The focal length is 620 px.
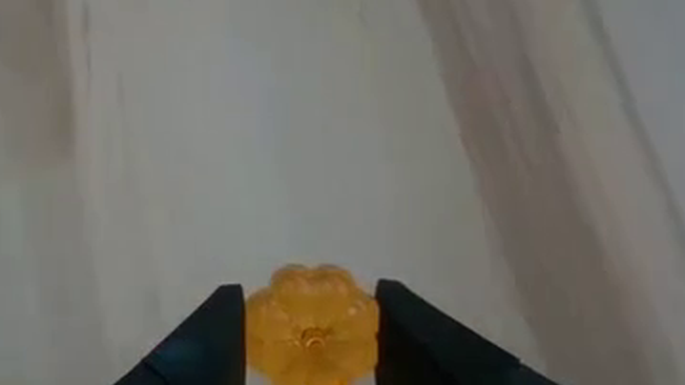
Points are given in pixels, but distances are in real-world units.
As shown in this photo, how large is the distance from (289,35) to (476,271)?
3.48 inches

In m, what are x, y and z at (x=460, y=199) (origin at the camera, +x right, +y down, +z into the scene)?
(0.032, 0.002, 0.181)

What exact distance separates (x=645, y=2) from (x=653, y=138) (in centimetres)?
4.4

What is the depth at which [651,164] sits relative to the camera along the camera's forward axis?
19.0 centimetres

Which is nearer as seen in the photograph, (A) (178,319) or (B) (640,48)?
(A) (178,319)

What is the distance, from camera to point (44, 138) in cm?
17.4

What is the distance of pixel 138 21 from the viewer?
0.614ft

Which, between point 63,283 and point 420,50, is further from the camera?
point 420,50

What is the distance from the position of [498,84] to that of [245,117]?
2.97 inches

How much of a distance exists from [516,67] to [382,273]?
0.075 metres

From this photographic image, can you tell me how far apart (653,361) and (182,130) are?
0.142 meters

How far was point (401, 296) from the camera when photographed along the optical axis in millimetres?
103

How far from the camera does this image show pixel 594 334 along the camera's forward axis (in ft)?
0.572

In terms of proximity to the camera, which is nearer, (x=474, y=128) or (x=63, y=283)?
(x=63, y=283)

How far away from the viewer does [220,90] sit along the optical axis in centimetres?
18.3

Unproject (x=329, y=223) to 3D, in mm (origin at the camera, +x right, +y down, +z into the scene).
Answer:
(-4, 9, 176)

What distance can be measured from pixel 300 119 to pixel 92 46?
0.226ft

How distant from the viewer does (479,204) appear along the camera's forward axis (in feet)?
0.595

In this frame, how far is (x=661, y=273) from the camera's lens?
0.594 ft

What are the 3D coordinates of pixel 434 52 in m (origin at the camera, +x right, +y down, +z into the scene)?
(0.026, -0.042, 0.193)

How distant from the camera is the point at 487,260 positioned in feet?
0.581
